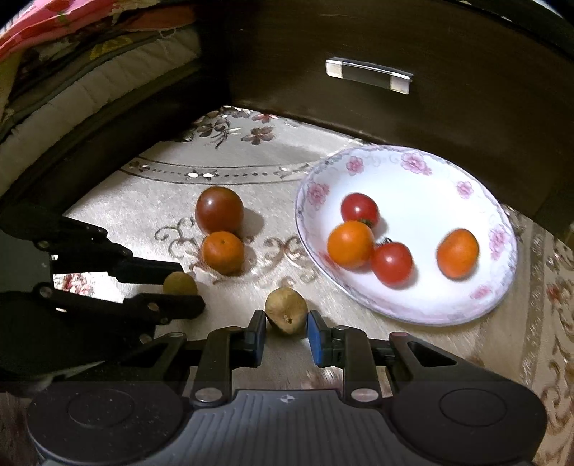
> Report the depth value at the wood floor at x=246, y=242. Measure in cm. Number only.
Not in this picture.
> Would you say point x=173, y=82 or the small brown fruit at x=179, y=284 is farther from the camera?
point x=173, y=82
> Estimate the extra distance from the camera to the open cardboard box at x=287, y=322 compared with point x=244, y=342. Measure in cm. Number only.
Not in this picture.
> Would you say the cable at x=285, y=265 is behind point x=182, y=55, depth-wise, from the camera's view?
Not in view.
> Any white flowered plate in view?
Yes.
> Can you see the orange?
Yes.
